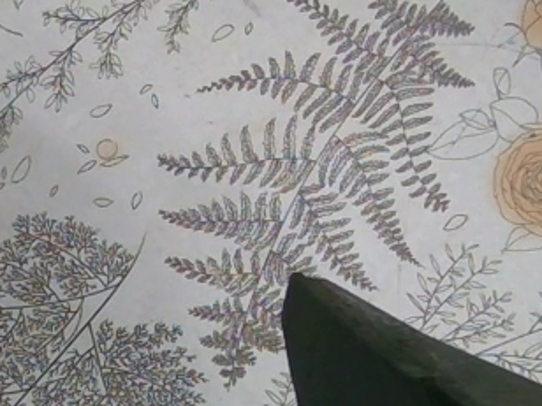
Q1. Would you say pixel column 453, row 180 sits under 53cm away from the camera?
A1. yes

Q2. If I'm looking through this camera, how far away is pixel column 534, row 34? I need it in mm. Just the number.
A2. 295

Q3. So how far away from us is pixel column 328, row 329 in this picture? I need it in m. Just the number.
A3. 0.129

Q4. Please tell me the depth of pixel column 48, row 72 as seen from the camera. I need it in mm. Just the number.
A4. 264

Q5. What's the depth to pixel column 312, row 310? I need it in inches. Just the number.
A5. 5.4

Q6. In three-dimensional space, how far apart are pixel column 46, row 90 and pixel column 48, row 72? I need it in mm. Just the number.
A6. 6

